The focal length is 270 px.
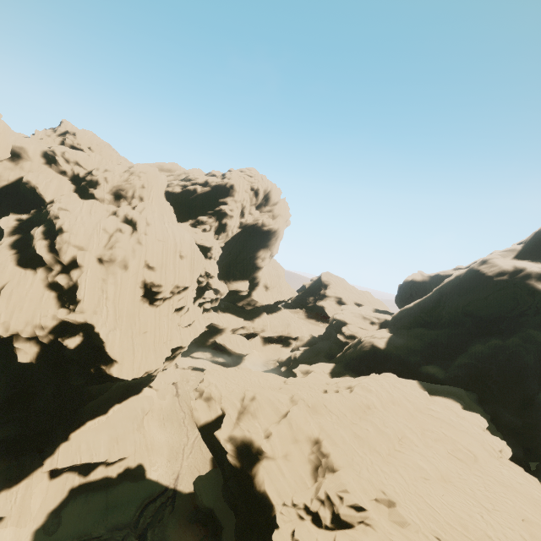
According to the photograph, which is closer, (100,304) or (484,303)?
(100,304)

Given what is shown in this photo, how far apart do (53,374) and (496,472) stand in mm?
45254

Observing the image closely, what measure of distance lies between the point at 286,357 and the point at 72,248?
158 feet

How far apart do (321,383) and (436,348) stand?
19.6 meters

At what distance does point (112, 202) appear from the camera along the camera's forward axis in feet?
151

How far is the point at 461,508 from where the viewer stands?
19.0 m

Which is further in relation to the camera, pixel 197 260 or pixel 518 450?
pixel 197 260

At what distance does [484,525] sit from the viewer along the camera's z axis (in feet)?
58.2

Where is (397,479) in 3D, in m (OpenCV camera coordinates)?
(9.79, 16.10, 20.81)

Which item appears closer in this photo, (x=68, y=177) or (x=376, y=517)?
(x=376, y=517)

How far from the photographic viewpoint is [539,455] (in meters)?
28.2

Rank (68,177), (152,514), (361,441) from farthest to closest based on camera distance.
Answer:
(68,177)
(152,514)
(361,441)

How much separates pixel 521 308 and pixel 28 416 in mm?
62764

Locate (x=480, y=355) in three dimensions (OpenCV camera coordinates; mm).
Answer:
(27762, 11228, 35750)

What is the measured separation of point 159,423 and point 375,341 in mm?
40526

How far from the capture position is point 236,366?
216ft

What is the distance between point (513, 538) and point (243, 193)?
61.1 metres

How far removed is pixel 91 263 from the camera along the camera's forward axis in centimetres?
3666

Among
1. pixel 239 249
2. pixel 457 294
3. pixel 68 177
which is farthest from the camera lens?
pixel 239 249

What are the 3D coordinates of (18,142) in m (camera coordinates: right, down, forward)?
(-44.13, -22.40, 47.31)

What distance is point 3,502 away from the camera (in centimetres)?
2938

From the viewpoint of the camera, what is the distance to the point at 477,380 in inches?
1377

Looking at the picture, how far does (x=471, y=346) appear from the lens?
3834 centimetres
